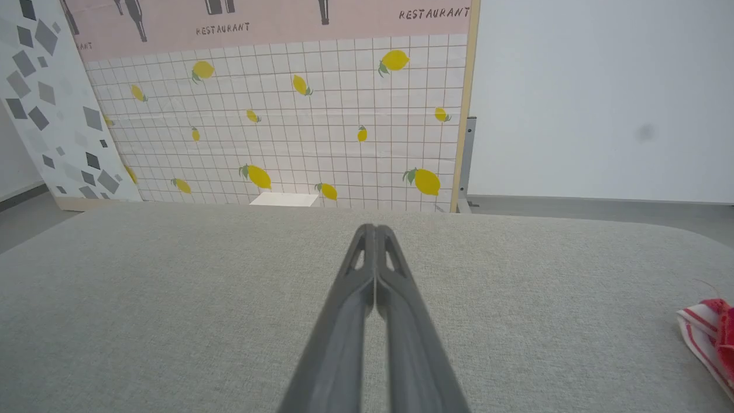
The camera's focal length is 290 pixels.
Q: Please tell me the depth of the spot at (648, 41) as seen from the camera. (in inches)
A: about 31.1 inches
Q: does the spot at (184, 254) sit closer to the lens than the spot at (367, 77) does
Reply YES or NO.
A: YES
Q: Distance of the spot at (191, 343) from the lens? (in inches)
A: about 9.8 inches
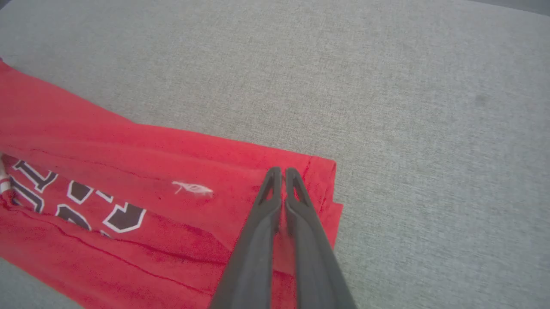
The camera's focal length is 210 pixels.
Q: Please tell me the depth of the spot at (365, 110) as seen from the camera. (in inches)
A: about 7.0 inches
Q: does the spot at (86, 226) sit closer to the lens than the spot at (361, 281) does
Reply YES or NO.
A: NO
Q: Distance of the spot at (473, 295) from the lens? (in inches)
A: about 5.0 inches
